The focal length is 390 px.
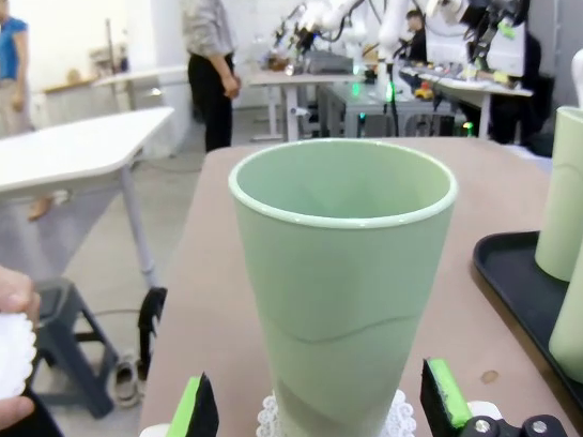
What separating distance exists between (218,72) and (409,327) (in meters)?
2.166

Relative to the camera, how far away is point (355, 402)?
0.519ft

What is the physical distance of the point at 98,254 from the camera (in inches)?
80.42

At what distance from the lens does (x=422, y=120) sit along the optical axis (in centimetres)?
212.3

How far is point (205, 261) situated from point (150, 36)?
10.846ft

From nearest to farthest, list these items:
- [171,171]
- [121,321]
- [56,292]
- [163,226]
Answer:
[56,292]
[121,321]
[163,226]
[171,171]

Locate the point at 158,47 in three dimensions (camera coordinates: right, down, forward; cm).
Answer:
(-116.7, -151.8, 310.4)

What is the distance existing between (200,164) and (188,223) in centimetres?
298.7

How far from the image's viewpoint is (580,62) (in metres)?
0.608

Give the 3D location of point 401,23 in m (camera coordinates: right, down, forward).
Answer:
(0.573, -1.033, 1.828)

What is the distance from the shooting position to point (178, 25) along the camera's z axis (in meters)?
3.474

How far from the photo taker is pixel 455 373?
243 mm

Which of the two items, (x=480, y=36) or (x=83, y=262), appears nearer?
(x=480, y=36)

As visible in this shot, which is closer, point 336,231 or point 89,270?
point 336,231

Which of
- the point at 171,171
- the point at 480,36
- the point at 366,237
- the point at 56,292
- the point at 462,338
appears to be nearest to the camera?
the point at 366,237

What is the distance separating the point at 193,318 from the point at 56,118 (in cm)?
395.9

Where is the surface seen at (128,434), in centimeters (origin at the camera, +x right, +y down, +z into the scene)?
(-50.6, 65.8, 100.5)

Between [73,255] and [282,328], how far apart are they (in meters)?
2.314

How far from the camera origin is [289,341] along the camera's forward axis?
0.146m

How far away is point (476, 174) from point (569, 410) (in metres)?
0.447

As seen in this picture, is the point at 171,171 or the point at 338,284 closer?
the point at 338,284

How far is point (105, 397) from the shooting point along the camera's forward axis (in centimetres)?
109.2

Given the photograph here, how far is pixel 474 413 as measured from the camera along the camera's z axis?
0.097 m
